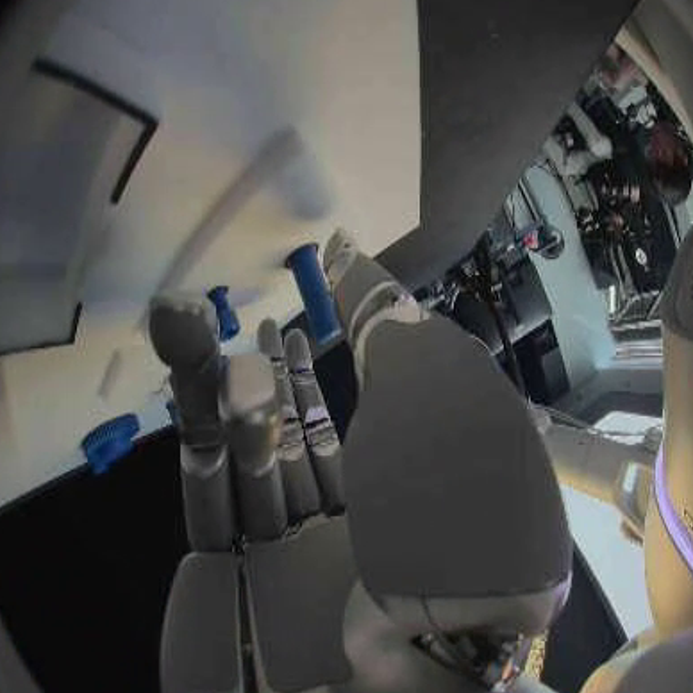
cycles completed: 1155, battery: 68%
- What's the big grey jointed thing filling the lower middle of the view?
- It's a grey robot hand.
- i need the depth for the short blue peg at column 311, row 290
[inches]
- 5.0 inches
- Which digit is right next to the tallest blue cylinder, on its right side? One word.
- Thumb
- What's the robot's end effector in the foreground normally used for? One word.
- Grasping
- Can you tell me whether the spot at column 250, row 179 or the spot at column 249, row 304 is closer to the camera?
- the spot at column 250, row 179
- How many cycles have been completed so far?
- 1155 cycles have been completed.
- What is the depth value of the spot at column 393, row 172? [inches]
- 4.8 inches
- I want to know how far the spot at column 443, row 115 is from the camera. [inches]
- 3.7 inches
